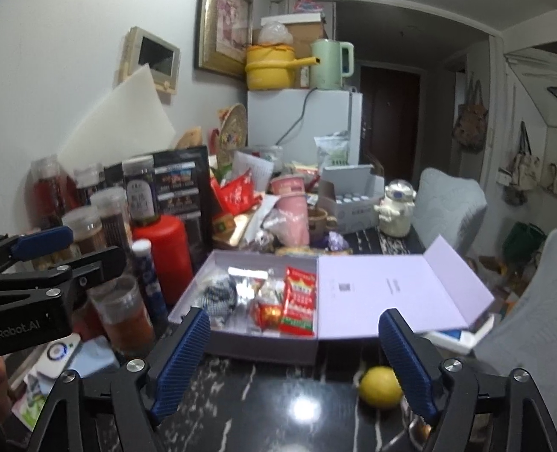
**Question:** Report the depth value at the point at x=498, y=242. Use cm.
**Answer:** 160.1

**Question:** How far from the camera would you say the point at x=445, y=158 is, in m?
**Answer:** 2.730

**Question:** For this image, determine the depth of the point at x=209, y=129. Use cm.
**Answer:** 97.9

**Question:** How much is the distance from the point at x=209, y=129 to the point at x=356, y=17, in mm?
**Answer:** 1889

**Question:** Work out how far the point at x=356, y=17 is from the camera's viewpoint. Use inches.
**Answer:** 67.2

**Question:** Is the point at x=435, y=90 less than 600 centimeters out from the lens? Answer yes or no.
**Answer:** Yes.

